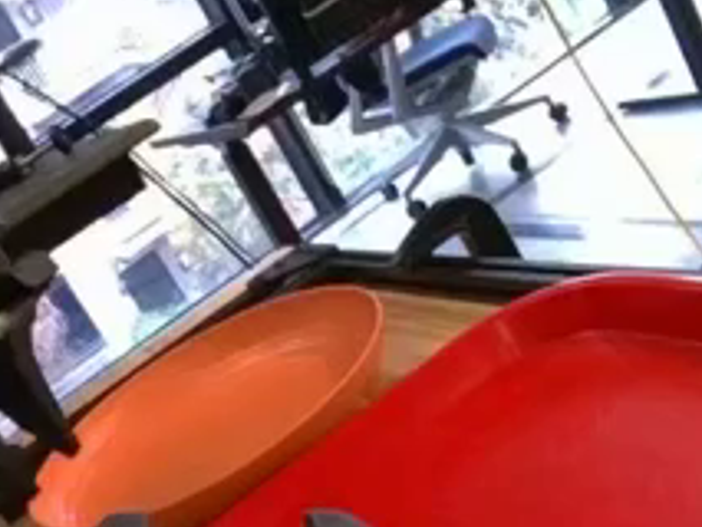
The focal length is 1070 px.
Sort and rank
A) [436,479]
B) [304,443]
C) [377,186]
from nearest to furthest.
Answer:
[436,479], [304,443], [377,186]

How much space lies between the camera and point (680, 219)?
9.786ft

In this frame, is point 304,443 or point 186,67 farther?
point 186,67

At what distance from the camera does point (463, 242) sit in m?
0.75

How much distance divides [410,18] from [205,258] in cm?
119.5

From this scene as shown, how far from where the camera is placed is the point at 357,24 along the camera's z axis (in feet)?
8.87

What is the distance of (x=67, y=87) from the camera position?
3651 mm

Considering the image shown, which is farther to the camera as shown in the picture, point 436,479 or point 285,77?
point 285,77

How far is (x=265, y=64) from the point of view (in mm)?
2845

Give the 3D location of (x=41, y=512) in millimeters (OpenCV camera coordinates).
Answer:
(-190, 153, 629)

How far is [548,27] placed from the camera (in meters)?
4.04

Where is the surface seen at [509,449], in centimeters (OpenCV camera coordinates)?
(6.9, 8.5, 50.1)

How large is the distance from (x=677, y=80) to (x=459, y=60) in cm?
72.3

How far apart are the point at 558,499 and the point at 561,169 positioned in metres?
3.40

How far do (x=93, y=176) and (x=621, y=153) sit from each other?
8.943ft

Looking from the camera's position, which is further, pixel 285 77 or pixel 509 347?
pixel 285 77

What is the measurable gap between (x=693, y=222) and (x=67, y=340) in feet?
6.08

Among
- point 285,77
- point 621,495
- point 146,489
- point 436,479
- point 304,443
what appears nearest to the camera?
point 621,495

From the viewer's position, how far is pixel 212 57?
152.81 inches

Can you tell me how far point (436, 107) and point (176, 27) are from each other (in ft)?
3.11

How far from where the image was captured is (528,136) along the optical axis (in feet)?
13.05

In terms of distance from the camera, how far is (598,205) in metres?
3.36

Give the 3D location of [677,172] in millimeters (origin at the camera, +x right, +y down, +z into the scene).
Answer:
(900, -246, 3318)
